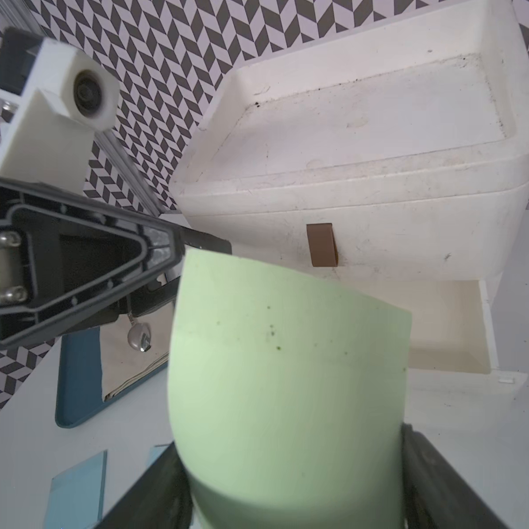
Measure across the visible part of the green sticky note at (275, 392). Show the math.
True span ≈ 6.2 cm
Endpoints: (167, 388), (405, 397)
Span in the image = √((405 − 167)² + (397 − 388)²) = 238 px
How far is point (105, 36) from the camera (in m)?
0.527
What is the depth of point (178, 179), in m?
0.266
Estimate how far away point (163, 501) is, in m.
0.069
